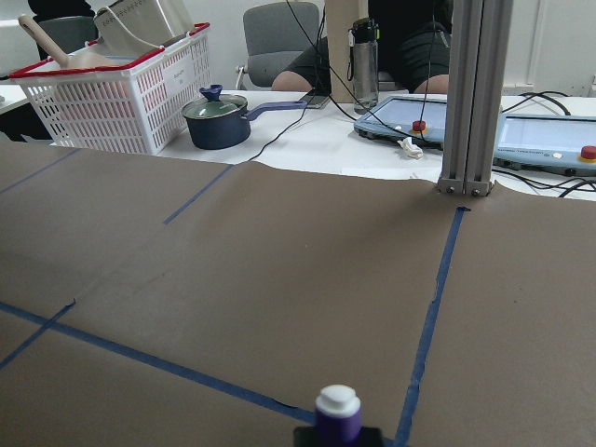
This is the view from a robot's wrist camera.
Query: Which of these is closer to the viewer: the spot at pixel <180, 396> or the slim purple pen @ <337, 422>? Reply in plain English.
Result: Between the slim purple pen @ <337, 422> and the spot at pixel <180, 396>, the nearer to the camera turns out to be the slim purple pen @ <337, 422>.
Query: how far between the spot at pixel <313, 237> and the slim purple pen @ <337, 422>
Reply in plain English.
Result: The spot at pixel <313, 237> and the slim purple pen @ <337, 422> are 0.443 m apart.
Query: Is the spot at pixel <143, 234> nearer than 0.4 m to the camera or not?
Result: no
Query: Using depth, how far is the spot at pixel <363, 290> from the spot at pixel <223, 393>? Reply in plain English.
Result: A straight line from the spot at pixel <363, 290> to the spot at pixel <223, 393> would be 0.184 m long.
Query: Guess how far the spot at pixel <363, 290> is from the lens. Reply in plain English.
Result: Seen from the camera, the spot at pixel <363, 290> lies at a depth of 0.480 m.
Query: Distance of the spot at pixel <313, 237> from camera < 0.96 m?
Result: yes
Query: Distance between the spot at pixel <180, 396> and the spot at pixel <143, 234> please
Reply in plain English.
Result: As the crow flies, the spot at pixel <180, 396> to the spot at pixel <143, 234> is 0.301 m.
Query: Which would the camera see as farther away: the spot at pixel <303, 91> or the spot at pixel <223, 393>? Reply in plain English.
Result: Of the spot at pixel <303, 91> and the spot at pixel <223, 393>, the more remote from the camera is the spot at pixel <303, 91>.
